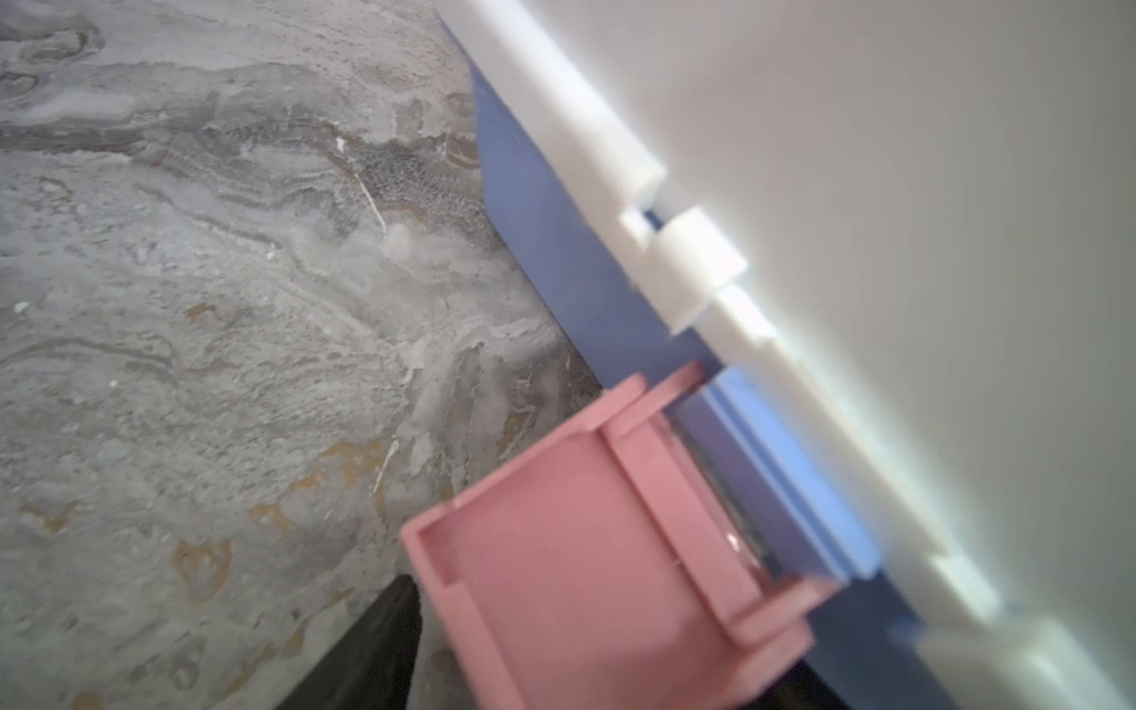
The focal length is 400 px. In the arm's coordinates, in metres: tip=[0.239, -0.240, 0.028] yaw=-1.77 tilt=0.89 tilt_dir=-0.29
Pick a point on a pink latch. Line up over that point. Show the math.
Pink latch: pixel (609, 499)
Going straight down, the gripper lands at: (553, 596)
Error right in the picture ≈ 0.006 m
Error up in the picture ≈ 0.016 m
Picture right, in the arm's axes = (cos(yaw), sin(yaw)) = (cos(-1.77), sin(-1.77)) = (-0.198, -0.980)
Picture up, in the arm's axes = (-sin(yaw), cos(yaw)) = (0.980, -0.198)
Move = error right × picture right + error up × picture up = 0.006 × (-0.198, -0.980) + 0.016 × (0.980, -0.198) = (0.014, -0.009) m
New position = tip + move = (0.239, -0.240) + (0.014, -0.009) = (0.253, -0.249) m
Distance to move = √(0.014² + (-0.009)²) = 0.017 m
Already lined up (within 0.02 m)? 0.017 < 0.02, so yes
